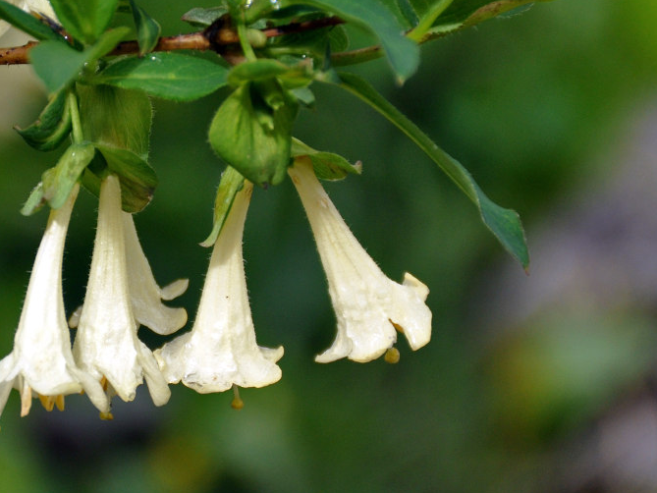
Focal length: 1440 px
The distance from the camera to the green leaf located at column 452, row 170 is 15 cm.
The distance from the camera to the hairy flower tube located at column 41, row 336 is 17 cm.
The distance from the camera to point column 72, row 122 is 16 cm.
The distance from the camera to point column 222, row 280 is 18 cm.
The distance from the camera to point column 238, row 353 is 18 cm.
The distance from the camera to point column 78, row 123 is 16 cm.
